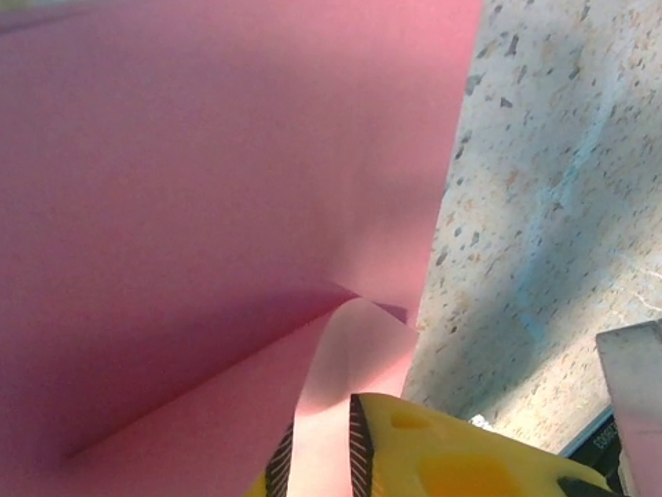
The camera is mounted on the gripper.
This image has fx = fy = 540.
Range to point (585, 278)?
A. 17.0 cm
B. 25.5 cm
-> A.
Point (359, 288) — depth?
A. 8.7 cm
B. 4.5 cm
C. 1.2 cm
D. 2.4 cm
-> A.
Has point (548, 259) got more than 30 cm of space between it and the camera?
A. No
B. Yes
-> A.
